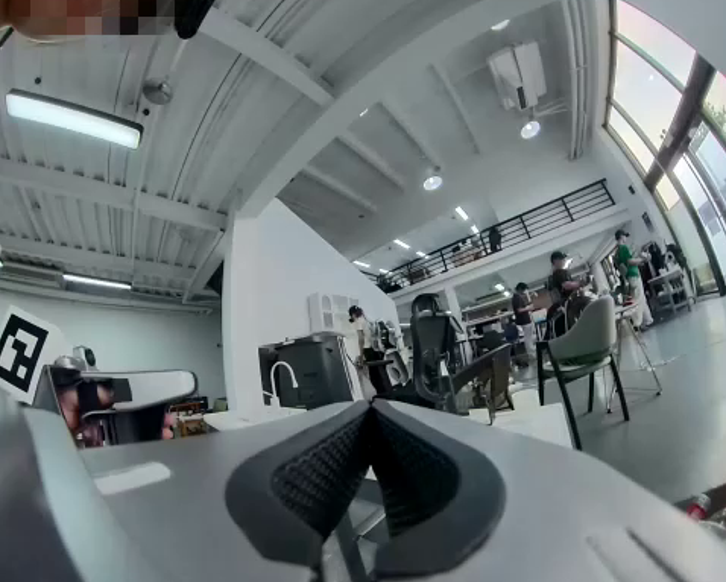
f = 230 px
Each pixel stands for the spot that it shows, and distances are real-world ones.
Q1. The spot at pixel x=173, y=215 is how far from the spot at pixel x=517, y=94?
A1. 5.61 meters

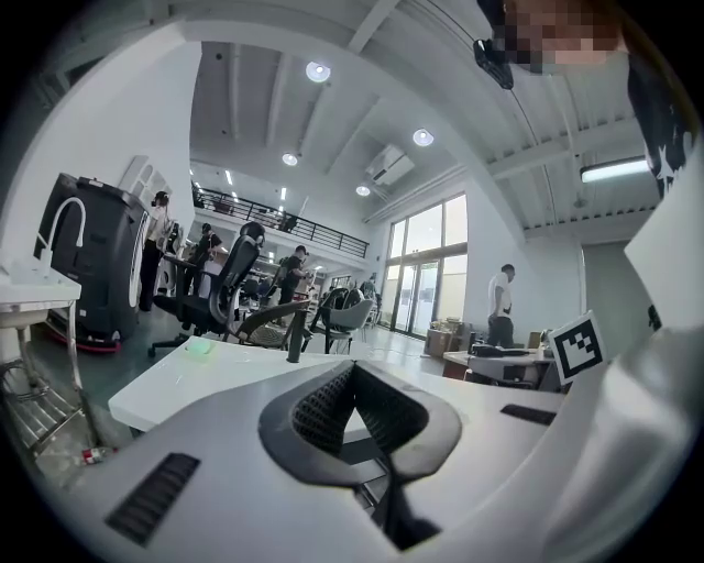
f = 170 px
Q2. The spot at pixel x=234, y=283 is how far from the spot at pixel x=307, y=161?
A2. 6.24 meters

